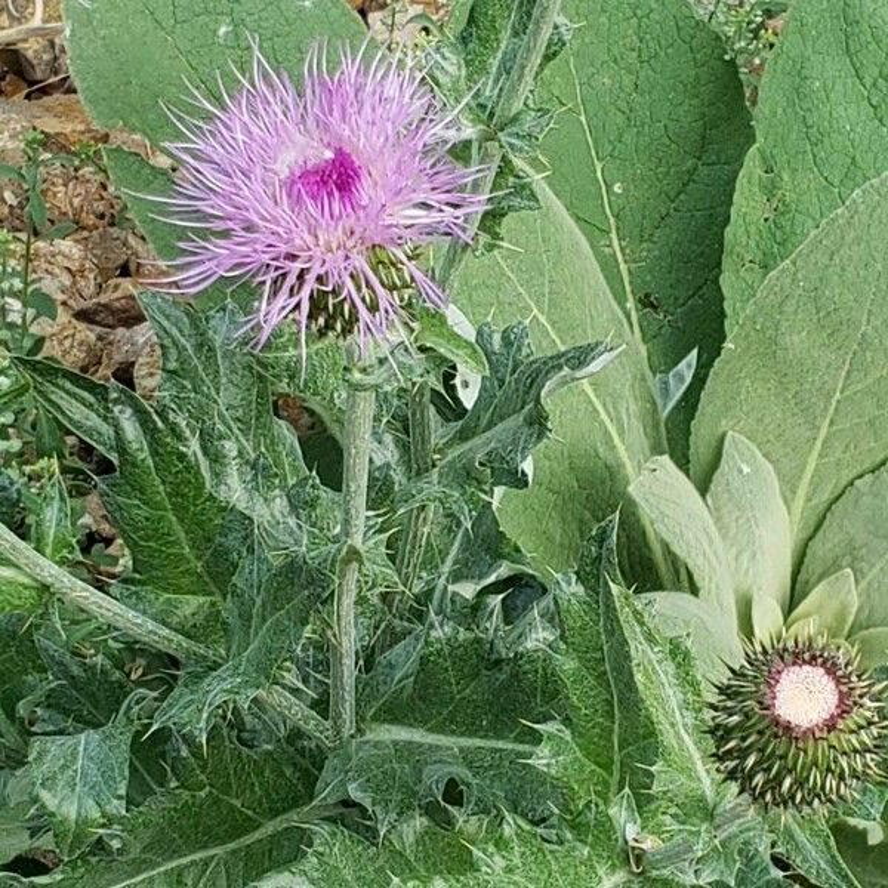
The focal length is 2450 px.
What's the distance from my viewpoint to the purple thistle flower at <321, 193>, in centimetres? It's 45.1 cm away.
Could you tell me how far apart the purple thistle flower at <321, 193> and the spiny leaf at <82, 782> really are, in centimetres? It comes to 13.8 cm.
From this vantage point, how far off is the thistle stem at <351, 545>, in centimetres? It's 47.8 cm away.
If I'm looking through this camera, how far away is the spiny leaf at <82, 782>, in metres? Estimated at 0.504 m.
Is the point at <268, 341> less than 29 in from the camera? yes
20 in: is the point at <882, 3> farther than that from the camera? yes
